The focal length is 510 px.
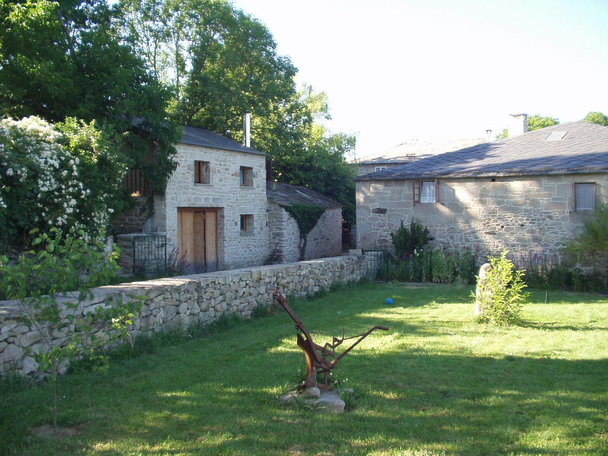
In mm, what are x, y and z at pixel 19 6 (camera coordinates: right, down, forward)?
(-6676, -5200, 11977)

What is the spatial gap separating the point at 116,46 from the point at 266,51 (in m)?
12.8

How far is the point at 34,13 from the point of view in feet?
39.6

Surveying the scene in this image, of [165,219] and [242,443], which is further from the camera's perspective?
[165,219]

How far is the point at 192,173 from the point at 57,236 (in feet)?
40.0

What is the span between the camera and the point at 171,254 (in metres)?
15.2

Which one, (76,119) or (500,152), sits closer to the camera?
(76,119)

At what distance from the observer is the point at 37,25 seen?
1224cm

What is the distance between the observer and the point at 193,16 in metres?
25.4

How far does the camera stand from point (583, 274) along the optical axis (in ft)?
46.1

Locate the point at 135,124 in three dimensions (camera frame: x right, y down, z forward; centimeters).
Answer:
(-494, -304, 1500)

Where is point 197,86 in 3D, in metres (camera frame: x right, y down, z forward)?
(-5.27, -6.97, 25.25)

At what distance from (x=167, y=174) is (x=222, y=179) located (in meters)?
2.67

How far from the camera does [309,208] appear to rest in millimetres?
20500

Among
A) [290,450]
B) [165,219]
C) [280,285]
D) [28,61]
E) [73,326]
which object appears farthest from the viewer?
[165,219]

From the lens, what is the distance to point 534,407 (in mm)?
4832

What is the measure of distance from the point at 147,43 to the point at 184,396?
986 inches

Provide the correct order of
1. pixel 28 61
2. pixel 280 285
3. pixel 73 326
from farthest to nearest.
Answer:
pixel 28 61
pixel 280 285
pixel 73 326

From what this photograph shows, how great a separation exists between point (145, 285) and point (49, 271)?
9.50 feet

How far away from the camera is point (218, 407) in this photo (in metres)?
4.89

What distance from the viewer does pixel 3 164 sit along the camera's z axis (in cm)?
979

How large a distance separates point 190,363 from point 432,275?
995 centimetres

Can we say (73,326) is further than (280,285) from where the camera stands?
No
